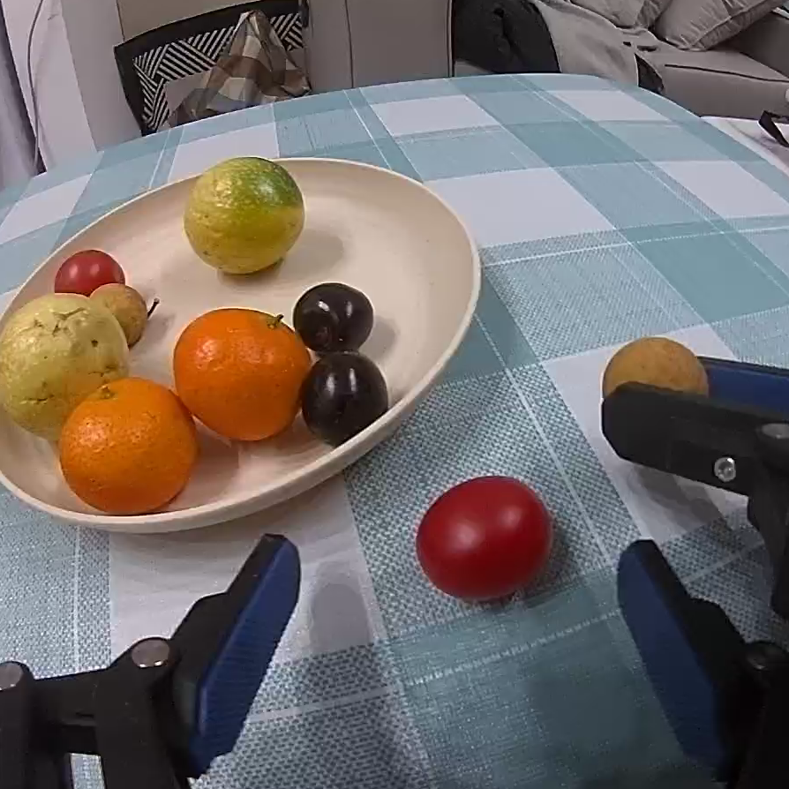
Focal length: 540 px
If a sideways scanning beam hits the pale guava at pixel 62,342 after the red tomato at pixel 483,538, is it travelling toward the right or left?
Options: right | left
left
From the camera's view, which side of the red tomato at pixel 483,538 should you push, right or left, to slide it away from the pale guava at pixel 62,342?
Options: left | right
left
